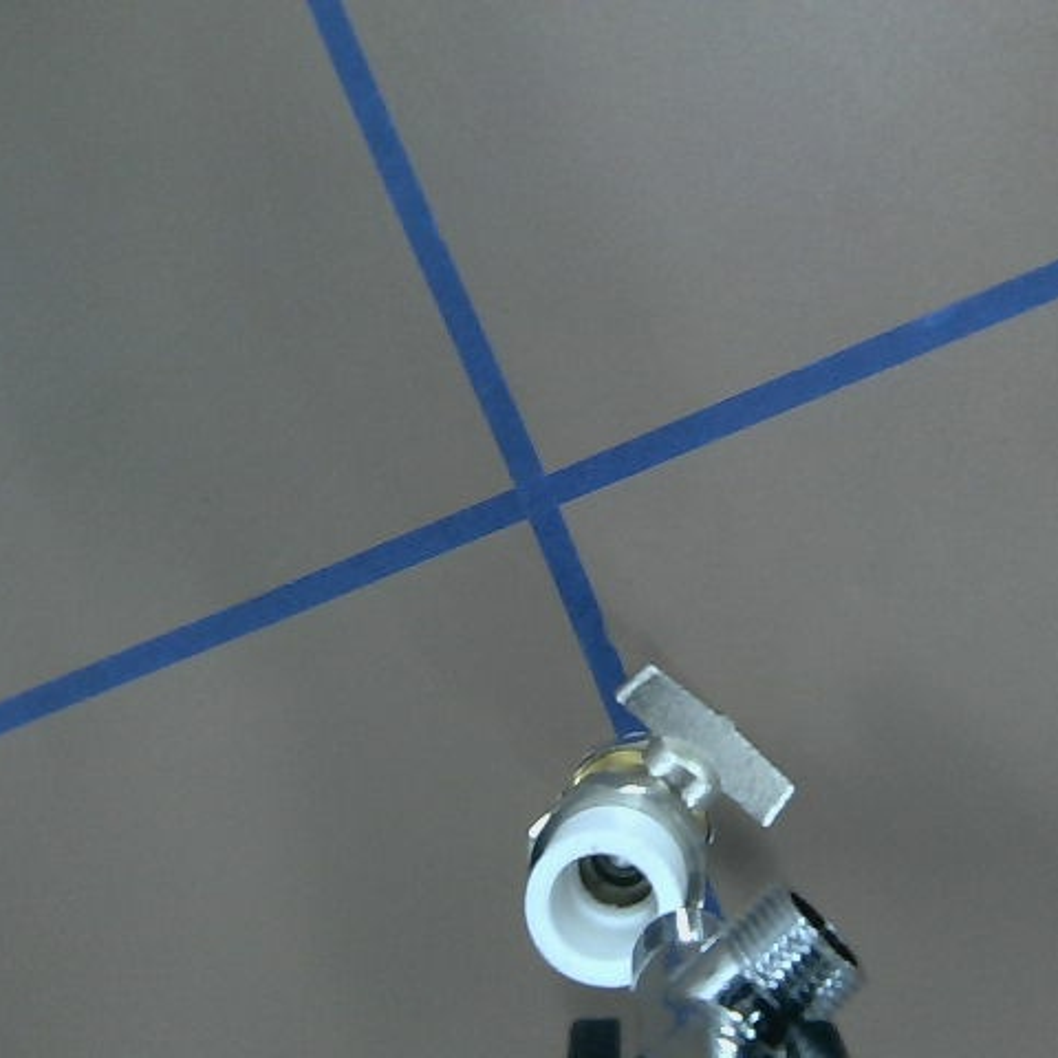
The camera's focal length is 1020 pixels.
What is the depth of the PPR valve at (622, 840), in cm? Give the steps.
True span ≈ 6.9 cm
Edges: (536, 943), (727, 718)
Span in pixels = √((727 - 536)² + (943 - 718)²) = 295 px
Depth = focal length × true span / span in pixels = 1020 × 6.9 / 295 = 23.9 cm
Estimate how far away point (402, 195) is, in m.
0.309
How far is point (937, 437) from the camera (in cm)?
28.9
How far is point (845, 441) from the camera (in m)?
0.293
